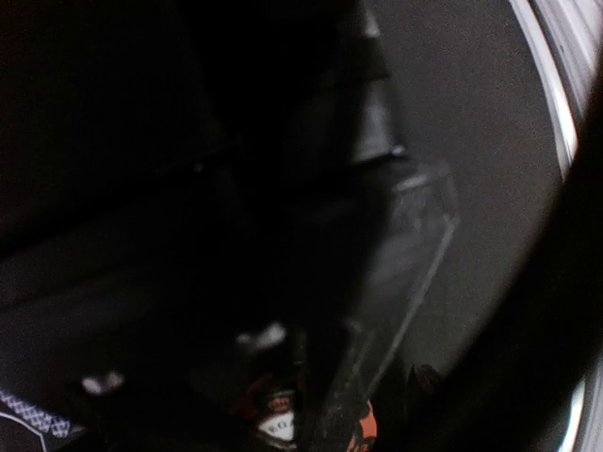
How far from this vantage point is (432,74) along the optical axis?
4.66 inches

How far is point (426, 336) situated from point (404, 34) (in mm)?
127

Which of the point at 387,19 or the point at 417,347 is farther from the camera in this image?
the point at 387,19

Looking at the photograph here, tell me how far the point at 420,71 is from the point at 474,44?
0.04 meters

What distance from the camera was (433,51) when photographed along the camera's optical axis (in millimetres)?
120

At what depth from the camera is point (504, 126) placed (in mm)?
112

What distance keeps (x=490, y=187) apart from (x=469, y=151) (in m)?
0.02

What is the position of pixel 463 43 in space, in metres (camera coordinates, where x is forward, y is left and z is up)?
(0.119, -0.076, 0.082)

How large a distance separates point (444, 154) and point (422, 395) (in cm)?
8.6

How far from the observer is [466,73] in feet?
0.38

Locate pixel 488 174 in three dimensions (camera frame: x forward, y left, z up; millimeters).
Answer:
(110, -74, 18)

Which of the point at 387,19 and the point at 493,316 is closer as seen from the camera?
the point at 493,316

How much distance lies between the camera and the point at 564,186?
10.5cm

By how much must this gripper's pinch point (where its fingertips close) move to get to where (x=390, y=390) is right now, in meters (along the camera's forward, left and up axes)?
(0.008, -0.033, -0.009)

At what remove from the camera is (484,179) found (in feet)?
0.36

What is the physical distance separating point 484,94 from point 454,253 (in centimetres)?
7.0

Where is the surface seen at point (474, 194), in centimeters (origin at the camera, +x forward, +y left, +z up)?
(10.9, -6.7, 1.0)

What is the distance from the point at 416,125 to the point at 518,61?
0.07 meters

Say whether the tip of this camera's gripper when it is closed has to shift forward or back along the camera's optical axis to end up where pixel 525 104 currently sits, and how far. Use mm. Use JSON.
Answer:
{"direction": "forward", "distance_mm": 18}

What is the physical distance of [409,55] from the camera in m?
0.12

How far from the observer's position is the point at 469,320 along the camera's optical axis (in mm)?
103

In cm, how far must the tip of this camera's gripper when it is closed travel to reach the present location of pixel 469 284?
6.9

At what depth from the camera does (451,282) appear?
106 mm
